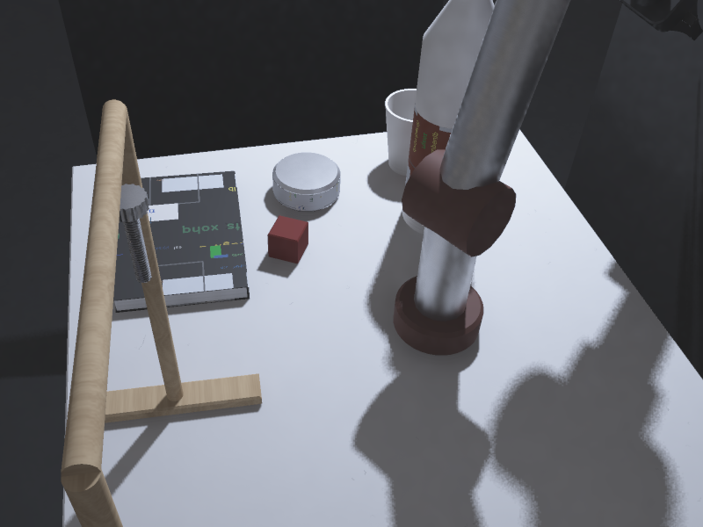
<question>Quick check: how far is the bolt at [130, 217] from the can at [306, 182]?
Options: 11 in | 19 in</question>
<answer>19 in</answer>
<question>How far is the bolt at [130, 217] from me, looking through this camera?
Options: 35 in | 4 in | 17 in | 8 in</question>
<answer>17 in</answer>
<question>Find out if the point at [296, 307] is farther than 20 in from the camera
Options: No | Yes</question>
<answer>Yes</answer>
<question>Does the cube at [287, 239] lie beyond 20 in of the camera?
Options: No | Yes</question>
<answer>Yes</answer>
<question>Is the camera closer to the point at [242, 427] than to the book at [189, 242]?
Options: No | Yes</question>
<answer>Yes</answer>
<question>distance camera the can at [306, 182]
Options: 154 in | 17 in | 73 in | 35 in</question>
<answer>35 in</answer>
